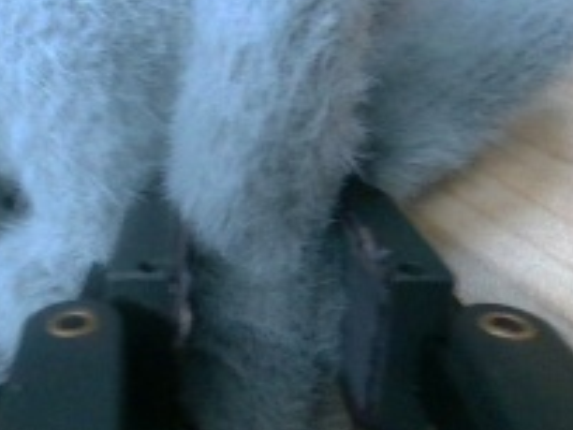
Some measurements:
How far is the spot at pixel (492, 164) from me, looking through this camera?
About 0.120 m.
Which is the more faraway one, the spot at pixel (150, 352) or the spot at pixel (99, 223)?
The spot at pixel (99, 223).
farther from camera: the spot at pixel (144, 85) or the spot at pixel (161, 245)?
The spot at pixel (144, 85).
What's the depth to the spot at pixel (290, 80)?
About 0.090 m.
What's the distance to the spot at pixel (161, 136) from the camera position?
About 0.100 m.
